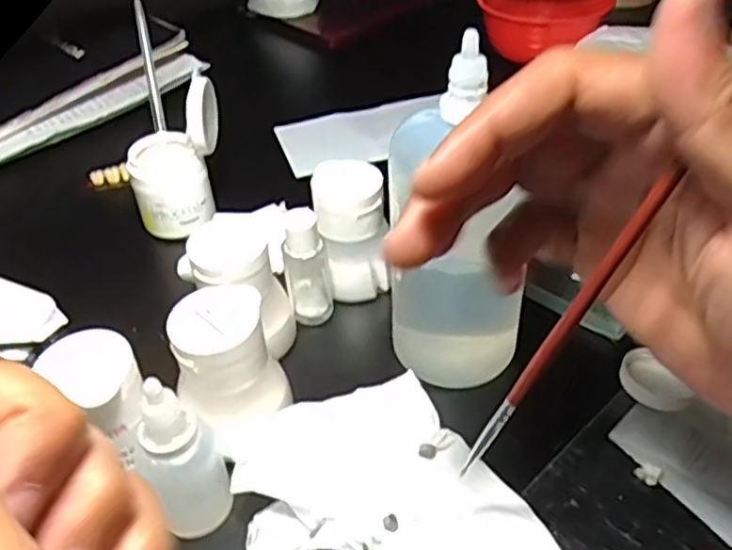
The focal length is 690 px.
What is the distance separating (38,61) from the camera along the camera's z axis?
1.814 ft

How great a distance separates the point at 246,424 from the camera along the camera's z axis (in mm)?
287

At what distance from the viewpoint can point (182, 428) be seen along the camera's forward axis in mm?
245

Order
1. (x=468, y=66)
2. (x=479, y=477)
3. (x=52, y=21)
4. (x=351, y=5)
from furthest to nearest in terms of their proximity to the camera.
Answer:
(x=351, y=5) → (x=52, y=21) → (x=479, y=477) → (x=468, y=66)

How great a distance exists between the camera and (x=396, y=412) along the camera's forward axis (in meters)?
0.289

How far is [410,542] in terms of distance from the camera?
10.27 inches

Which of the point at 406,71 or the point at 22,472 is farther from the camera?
the point at 406,71

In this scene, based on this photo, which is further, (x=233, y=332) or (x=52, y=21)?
(x=52, y=21)

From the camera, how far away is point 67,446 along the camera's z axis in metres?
0.132

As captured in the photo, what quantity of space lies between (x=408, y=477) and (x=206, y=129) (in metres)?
0.222

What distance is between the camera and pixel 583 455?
0.939ft

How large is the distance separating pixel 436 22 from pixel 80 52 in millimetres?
387

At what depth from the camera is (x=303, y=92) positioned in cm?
70.4

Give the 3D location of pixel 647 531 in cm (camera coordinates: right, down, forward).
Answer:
(10.6, 9.7, 25.8)

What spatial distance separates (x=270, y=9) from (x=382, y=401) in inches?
19.06

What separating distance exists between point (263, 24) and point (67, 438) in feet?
2.005

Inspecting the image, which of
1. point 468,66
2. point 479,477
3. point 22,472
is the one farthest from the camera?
point 479,477

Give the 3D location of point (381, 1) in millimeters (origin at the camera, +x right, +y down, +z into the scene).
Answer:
(18, -313, 785)

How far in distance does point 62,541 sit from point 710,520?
0.237 metres

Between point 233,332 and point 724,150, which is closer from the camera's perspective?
point 724,150

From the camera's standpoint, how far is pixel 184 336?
0.879ft

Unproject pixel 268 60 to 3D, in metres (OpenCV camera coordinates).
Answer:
(-0.099, -0.218, 0.699)

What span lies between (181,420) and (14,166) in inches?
13.14
